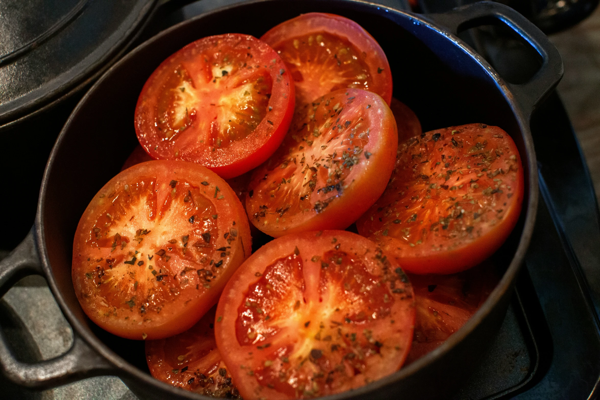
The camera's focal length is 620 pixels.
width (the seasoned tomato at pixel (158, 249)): 7.8 cm
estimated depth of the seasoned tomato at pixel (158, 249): 25.5 cm
